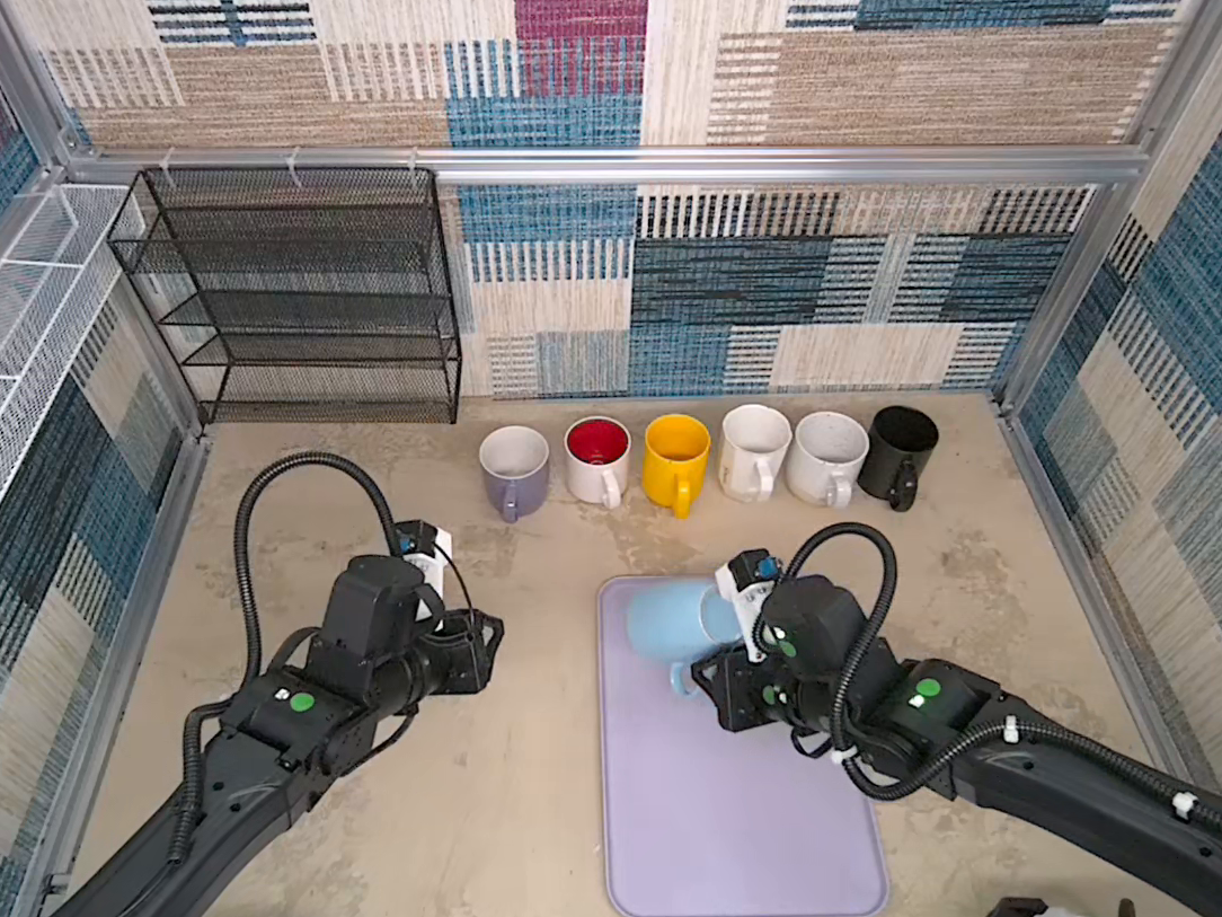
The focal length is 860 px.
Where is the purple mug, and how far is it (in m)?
(514, 457), 1.097 m
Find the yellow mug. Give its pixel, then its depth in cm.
(678, 443), 109.2 cm
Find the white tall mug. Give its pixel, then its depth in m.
(756, 434), 1.078 m
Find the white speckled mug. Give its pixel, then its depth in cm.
(830, 447), 111.1 cm
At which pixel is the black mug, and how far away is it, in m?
(902, 437), 1.070 m
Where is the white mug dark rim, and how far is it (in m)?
(598, 447), 1.103 m
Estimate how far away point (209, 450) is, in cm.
120.4
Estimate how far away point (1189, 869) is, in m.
0.458
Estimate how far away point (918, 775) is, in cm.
55.5
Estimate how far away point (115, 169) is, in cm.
94.6
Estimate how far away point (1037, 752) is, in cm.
52.5
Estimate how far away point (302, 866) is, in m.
0.843
